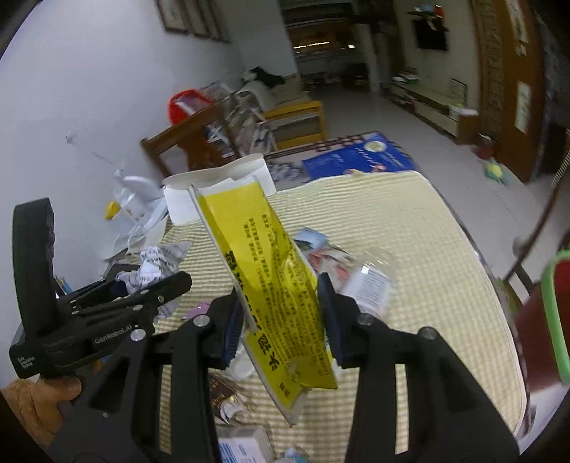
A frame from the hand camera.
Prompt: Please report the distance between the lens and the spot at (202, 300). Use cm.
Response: 34.9 centimetres.

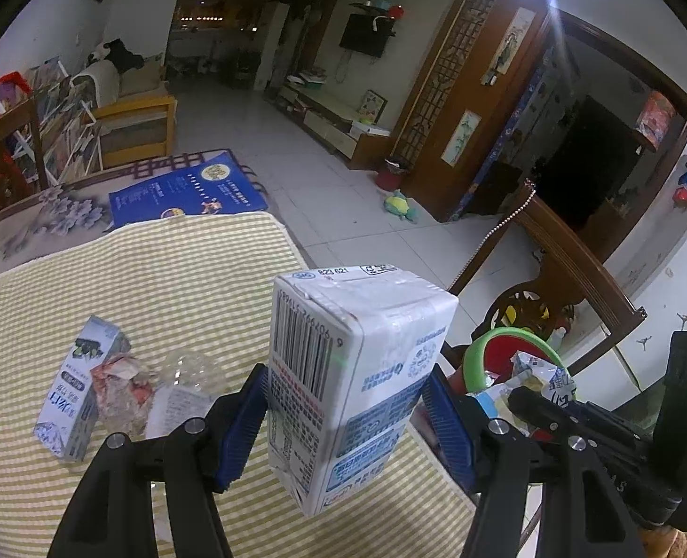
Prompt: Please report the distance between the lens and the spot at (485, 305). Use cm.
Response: 178.6 centimetres.

